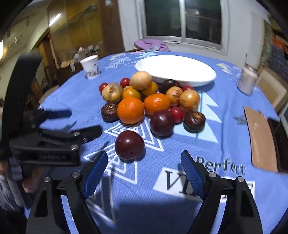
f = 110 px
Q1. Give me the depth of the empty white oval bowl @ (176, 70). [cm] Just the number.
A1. 34.0

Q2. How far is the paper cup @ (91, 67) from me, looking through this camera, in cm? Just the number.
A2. 34.1

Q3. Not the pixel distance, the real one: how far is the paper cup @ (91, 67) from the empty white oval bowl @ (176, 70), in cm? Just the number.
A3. 31.1

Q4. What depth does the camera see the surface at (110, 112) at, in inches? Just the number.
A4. 7.7

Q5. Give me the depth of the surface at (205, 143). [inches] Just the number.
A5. 6.1

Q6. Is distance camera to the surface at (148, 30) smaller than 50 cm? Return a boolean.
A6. False

